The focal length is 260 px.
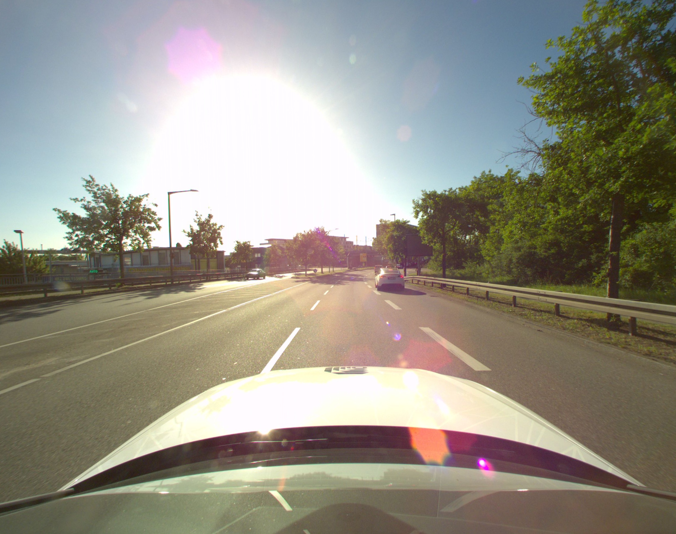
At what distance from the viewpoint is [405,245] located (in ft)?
90.6

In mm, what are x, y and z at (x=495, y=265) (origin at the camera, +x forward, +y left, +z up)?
(18935, -11581, 113)

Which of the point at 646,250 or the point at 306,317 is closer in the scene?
the point at 306,317

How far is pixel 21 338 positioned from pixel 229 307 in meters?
5.39

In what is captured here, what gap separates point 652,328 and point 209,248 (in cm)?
3362

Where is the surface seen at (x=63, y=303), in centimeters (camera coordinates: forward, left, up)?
(1229, 1273, -168)

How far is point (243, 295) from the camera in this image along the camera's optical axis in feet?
51.1

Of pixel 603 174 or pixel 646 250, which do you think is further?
pixel 646 250

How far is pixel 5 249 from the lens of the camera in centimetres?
3136

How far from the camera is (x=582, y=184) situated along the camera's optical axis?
679 cm

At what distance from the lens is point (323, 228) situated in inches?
2138

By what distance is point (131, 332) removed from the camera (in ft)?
21.9

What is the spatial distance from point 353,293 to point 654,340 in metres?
13.4

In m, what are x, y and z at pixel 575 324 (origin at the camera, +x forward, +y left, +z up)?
(6.05, -5.60, -1.35)

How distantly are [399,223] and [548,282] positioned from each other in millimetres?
16876

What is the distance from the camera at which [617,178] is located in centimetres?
524

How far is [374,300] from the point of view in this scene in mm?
12533

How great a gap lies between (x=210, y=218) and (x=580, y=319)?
3327 centimetres

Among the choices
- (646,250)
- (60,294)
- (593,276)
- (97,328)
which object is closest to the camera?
(97,328)

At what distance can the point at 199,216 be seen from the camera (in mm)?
30341

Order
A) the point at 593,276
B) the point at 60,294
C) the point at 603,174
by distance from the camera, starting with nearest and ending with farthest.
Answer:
the point at 603,174 → the point at 593,276 → the point at 60,294

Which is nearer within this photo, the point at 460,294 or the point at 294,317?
the point at 294,317

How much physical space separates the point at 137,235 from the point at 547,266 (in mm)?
29467
